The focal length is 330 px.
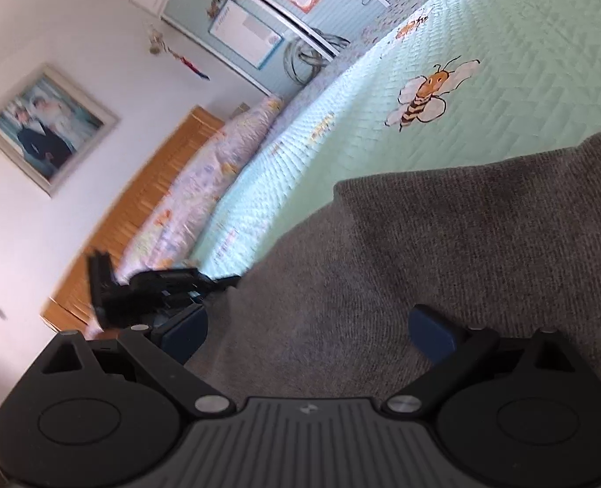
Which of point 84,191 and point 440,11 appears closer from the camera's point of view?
point 440,11

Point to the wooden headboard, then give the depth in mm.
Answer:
(134,217), 1739 mm

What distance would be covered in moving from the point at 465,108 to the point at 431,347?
0.208m

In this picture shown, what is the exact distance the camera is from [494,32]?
238mm

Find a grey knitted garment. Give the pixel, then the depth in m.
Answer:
[463,252], 0.124 m

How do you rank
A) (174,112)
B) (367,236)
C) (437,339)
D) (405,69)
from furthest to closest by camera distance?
1. (174,112)
2. (405,69)
3. (367,236)
4. (437,339)

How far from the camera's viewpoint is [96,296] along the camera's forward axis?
1.047ft

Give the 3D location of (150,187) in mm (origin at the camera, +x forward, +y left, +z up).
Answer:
(1842, 920, 342)

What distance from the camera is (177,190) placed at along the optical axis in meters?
1.548

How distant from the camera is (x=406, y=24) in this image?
1.980 feet

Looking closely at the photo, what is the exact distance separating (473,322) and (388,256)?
0.050 metres

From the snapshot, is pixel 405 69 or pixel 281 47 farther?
pixel 281 47

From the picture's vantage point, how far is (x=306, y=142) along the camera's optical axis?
2.167 feet

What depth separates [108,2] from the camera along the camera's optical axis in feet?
6.636

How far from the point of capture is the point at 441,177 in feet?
0.431

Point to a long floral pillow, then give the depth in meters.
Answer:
(204,191), 1.454 meters

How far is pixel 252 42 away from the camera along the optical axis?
2.407 metres

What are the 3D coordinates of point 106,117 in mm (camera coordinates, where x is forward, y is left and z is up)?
(1884, 1375, 870)

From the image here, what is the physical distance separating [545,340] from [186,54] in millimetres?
3079

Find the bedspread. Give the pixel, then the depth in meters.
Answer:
(529,55), 0.175 meters

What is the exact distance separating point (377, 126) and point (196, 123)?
2066 millimetres
